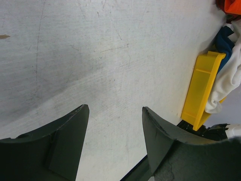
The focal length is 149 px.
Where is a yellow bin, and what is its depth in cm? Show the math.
Location: (201, 90)
Endpoints: (192, 125), (212, 52)
Size in pixels = √((212 − 192)² + (125 − 52)²) = 76 px
True size ≈ 23.5 cm
Distance = focal length × true size / size in pixels = 149 × 23.5 / 76 = 46.1 cm
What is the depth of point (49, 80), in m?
0.152
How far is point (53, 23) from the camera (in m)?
0.136
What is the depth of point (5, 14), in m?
0.112
